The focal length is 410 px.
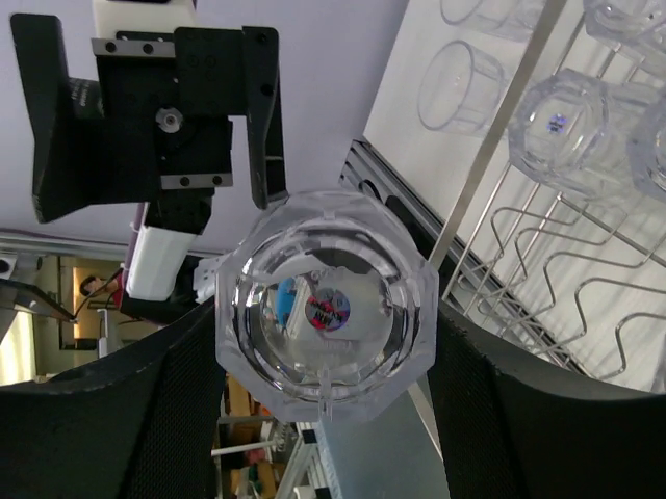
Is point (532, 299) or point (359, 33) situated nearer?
point (532, 299)

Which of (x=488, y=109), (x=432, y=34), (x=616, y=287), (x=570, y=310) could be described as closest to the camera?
(x=616, y=287)

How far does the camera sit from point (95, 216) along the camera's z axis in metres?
0.710

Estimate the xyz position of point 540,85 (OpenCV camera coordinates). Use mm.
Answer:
(128, -102, 251)

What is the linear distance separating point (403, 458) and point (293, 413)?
48.2 cm

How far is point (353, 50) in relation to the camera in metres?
0.693

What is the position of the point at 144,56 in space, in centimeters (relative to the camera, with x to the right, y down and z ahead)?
(-11.2, -11.4, 23.8)

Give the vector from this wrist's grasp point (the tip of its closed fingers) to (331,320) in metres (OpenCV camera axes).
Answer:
(0.002, 0.002, -0.037)

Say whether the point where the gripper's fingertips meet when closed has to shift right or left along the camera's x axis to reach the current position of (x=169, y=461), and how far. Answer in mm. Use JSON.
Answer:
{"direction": "left", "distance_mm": 31}

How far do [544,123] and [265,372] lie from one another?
0.750 ft

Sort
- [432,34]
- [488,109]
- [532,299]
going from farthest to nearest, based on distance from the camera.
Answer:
[432,34] → [488,109] → [532,299]

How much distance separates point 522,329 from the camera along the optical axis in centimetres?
37.7

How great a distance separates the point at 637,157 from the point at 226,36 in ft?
0.764

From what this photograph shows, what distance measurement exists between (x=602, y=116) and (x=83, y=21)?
2.114ft

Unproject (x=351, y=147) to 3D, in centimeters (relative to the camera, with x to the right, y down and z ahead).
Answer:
(3.2, -19.8, 79.0)

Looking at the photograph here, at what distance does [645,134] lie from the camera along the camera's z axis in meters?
0.192

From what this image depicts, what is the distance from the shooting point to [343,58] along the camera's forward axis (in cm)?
69.7

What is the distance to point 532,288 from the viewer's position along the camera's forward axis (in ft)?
1.232

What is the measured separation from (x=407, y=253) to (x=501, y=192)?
35.3 centimetres

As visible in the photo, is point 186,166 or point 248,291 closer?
point 248,291

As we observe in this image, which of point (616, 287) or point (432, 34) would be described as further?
point (432, 34)

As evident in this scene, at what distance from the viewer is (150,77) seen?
0.246 metres

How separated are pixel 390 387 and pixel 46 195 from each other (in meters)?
0.160

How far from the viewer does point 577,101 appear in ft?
0.743

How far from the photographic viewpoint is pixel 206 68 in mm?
246

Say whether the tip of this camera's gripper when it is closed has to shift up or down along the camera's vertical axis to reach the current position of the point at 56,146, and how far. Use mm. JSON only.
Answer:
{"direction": "up", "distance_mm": 65}

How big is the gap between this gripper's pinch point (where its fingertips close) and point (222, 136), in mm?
164
